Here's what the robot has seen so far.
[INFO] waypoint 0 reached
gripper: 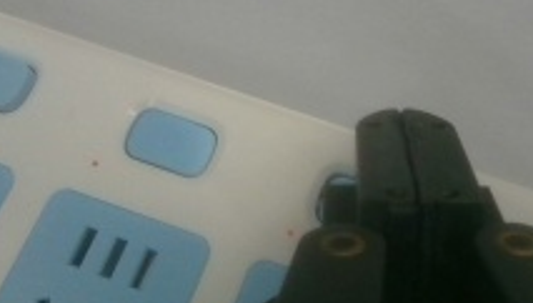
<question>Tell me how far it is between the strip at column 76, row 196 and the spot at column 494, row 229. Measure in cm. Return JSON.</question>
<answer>{"value_cm": 8.1}</answer>
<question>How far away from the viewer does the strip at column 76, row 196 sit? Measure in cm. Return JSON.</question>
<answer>{"value_cm": 11.5}</answer>
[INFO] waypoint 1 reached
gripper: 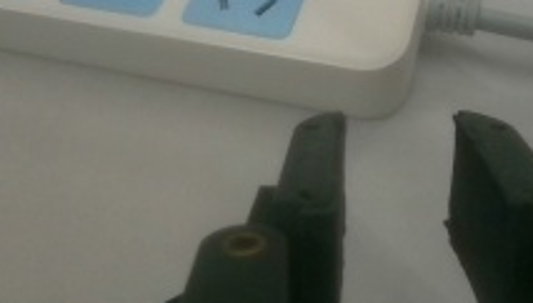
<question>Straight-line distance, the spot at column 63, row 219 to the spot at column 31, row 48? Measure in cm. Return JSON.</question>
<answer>{"value_cm": 6.4}</answer>
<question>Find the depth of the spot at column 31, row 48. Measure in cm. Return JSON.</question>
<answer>{"value_cm": 20.1}</answer>
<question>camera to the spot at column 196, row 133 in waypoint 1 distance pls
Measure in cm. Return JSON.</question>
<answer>{"value_cm": 18.2}</answer>
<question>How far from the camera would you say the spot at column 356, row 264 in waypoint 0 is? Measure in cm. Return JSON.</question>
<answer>{"value_cm": 6.8}</answer>
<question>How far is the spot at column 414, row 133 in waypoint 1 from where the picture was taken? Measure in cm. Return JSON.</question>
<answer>{"value_cm": 16.7}</answer>
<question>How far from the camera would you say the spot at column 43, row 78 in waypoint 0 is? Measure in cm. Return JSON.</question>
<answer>{"value_cm": 12.4}</answer>
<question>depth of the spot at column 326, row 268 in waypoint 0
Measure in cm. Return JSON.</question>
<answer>{"value_cm": 6.7}</answer>
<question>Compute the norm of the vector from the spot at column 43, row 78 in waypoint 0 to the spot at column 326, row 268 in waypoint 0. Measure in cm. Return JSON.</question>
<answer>{"value_cm": 8.4}</answer>
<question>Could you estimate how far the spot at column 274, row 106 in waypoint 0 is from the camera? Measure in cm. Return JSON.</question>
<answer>{"value_cm": 11.8}</answer>
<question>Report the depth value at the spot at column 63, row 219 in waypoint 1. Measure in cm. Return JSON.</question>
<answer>{"value_cm": 17.9}</answer>
